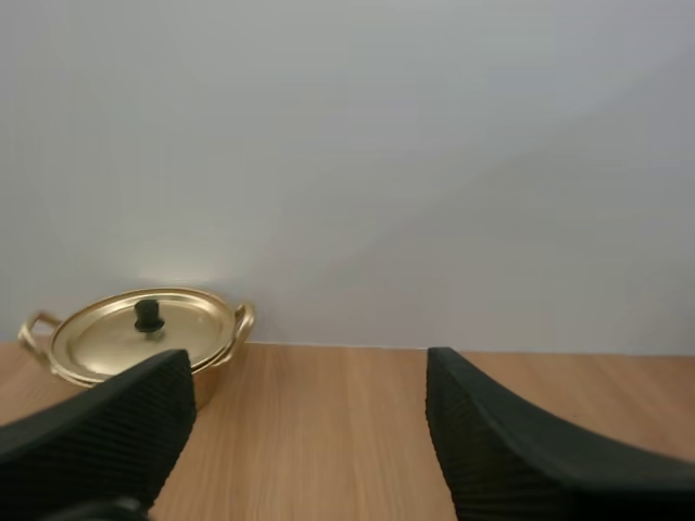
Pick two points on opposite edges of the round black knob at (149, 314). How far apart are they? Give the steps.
Physical size ≈ 3.1 cm
Edge pixels: (149, 300), (149, 331)
Apparent size = 331 - 300 = 31 px
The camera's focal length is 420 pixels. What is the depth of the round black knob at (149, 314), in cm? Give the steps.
Depth = focal length × physical size / apparent size = 420 × 3.1 / 31 = 42.0 cm
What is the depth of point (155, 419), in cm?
9.7
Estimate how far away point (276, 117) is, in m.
0.43
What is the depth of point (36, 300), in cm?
49.8
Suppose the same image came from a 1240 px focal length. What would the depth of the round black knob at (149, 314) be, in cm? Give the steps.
Depth = focal length × physical size / apparent size = 1240 × 3.1 / 31 = 124.0 cm
